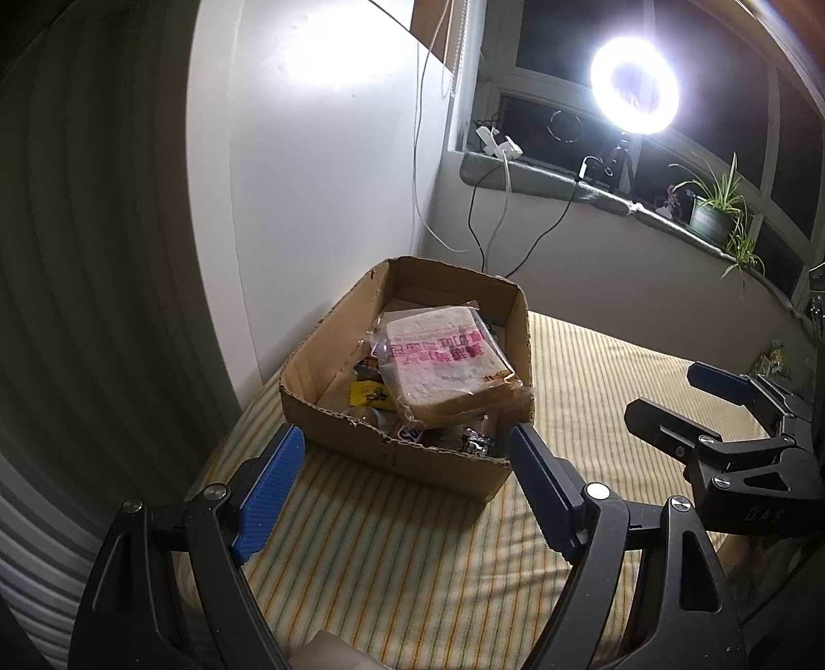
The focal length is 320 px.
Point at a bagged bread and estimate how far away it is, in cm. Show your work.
Pixel: (445, 370)
Opposite edges: (384, 379), (498, 346)
Apparent span = sqrt((498 - 384)**2 + (379 - 346)**2) = 119 px
Real span ~ 9.1 cm
Distance from the camera = focal length * real span / apparent span = 320 * 9.1 / 119 = 24.5 cm
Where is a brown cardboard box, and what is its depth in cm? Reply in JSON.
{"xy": [325, 356], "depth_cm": 26.6}
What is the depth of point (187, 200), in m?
0.133
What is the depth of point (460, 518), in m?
0.195
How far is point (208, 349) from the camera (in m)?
0.200
